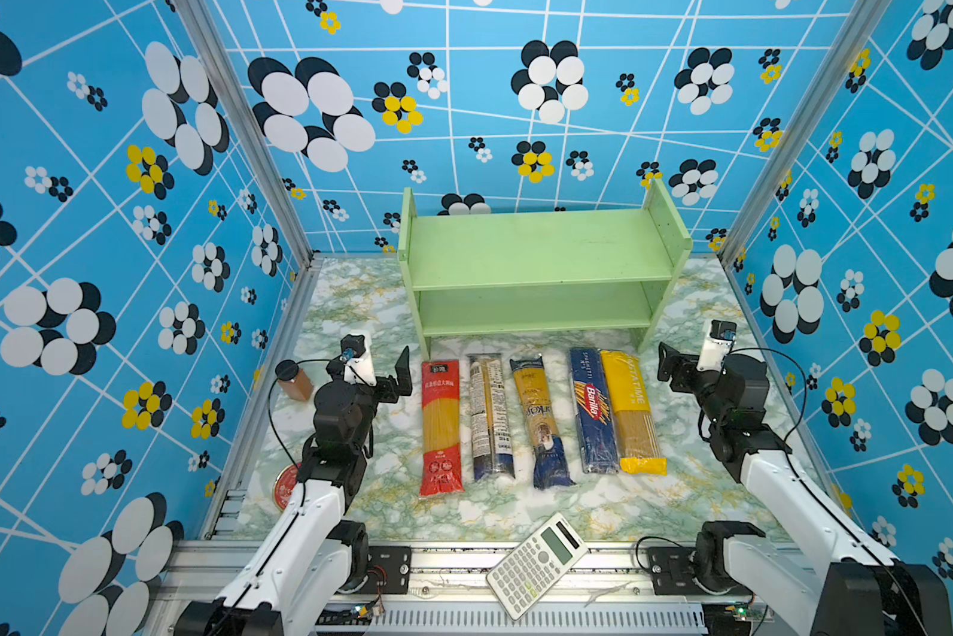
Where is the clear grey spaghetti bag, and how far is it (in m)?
(492, 438), 0.869 m
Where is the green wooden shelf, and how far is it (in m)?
(502, 278), 0.809 m
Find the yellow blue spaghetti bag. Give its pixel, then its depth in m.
(550, 466), 0.826 m
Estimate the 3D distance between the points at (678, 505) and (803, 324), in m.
0.496
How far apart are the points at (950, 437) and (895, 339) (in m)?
0.164
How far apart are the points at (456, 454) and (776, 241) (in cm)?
90.4
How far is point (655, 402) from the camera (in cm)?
94.7
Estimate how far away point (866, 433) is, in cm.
80.6
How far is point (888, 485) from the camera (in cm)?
76.3
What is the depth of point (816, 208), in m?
0.933
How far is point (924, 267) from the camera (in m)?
0.703
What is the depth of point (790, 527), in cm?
51.0
